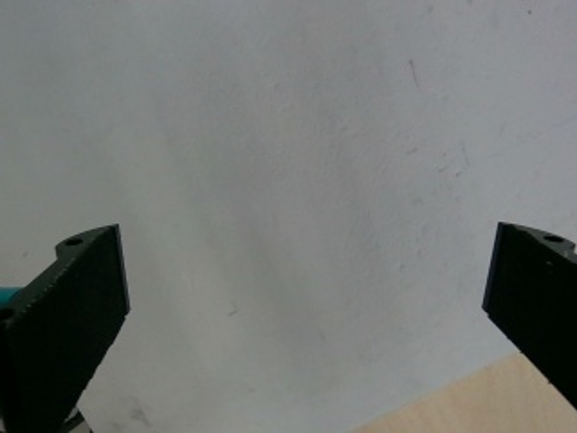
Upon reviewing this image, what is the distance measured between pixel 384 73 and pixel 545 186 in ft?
0.379

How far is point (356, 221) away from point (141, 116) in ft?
0.402

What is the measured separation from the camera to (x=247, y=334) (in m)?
0.216

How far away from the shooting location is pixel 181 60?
18.4 centimetres

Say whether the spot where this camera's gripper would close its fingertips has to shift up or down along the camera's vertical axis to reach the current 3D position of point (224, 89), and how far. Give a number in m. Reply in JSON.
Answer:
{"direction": "up", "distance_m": 0.069}

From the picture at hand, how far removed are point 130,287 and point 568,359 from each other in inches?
7.18

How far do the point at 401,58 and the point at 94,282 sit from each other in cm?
18.3

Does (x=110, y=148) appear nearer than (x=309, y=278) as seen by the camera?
Yes

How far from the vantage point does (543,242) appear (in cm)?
8.5

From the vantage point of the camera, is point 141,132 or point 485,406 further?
point 485,406

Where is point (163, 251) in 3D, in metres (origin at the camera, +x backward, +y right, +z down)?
(-0.199, -0.065, 0.018)

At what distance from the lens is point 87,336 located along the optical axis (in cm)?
7.8

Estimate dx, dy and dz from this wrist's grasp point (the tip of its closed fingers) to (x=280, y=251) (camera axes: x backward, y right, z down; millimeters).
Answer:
(-98, -6, 12)

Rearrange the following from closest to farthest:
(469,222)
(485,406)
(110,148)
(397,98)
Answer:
(110,148) → (397,98) → (469,222) → (485,406)

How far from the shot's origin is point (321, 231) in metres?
0.212

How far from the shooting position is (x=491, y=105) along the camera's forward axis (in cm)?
21.7

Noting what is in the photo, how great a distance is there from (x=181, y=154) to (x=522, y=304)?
155 millimetres

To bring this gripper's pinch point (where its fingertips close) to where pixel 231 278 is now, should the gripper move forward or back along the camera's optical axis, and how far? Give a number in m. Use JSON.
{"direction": "forward", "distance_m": 0.095}

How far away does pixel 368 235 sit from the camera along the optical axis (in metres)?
0.218

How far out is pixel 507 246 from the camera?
0.095m

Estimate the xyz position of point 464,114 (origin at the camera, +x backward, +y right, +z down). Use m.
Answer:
(-0.215, 0.093, -0.054)

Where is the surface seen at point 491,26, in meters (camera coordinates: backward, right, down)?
(-0.209, 0.105, -0.099)

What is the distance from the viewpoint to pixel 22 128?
0.177 metres

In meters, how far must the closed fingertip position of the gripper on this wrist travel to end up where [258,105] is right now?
0.104

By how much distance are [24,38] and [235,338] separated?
0.591ft

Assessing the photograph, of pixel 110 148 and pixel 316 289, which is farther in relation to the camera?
pixel 316 289

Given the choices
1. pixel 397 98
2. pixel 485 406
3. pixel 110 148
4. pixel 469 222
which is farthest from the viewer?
pixel 485 406
